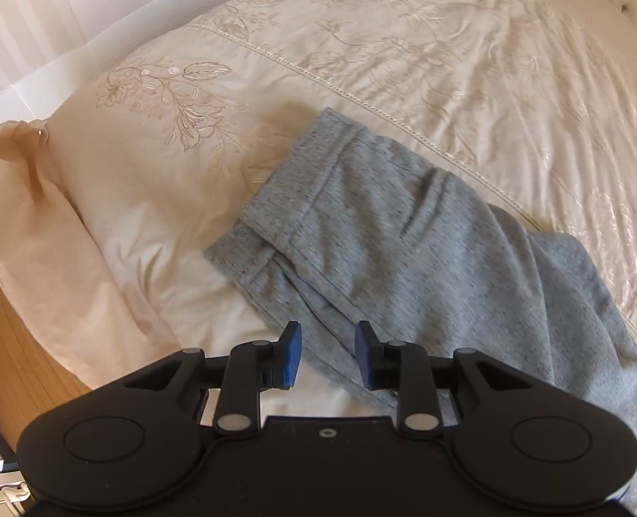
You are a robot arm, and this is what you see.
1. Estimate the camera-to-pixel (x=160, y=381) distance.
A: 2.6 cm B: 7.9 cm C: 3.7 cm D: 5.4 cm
B
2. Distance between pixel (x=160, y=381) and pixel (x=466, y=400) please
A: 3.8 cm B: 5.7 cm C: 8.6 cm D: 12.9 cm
C
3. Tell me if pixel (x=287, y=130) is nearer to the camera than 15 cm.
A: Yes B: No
B
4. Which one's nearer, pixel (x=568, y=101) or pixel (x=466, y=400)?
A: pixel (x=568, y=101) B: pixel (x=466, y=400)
B
